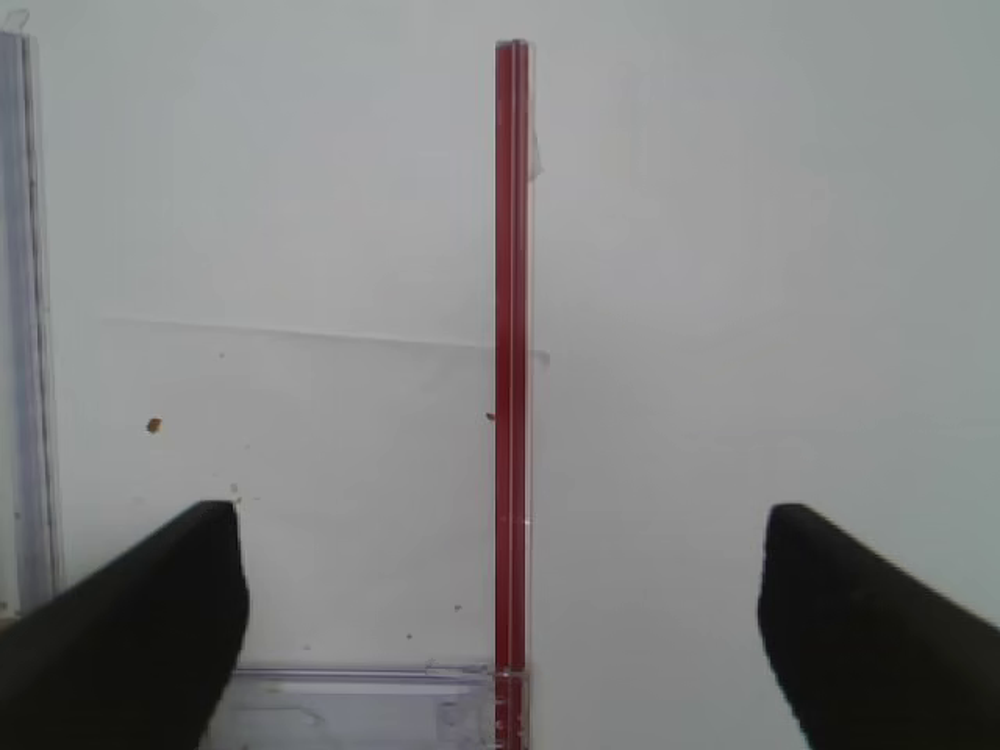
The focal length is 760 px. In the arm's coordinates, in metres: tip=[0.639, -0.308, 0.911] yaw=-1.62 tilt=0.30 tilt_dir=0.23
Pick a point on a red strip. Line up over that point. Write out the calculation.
Red strip: pixel (513, 360)
Going straight down, the gripper lands at: (534, 409)
Offset right in the image ≈ -0.007 m
Offset up in the image ≈ 0.018 m
Image right, in the arm's axes = (cos(yaw), sin(yaw)) = (cos(-1.62), sin(-1.62)) = (-0.049, -0.999)
Image up, in the arm's axes = (-sin(yaw), cos(yaw)) = (0.999, -0.049)
Move = offset right × image right + offset up × image up = -0.007 × (-0.049, -0.999) + 0.018 × (0.999, -0.049) = (0.018, 0.006) m
New position = tip + move = (0.639, -0.308) + (0.018, 0.006) = (0.657, -0.302) m
Length of the move = √(0.018² + 0.006²) = 0.019 m
Lined up before moving (within 0.02 m)? 0.019 < 0.02, so yes
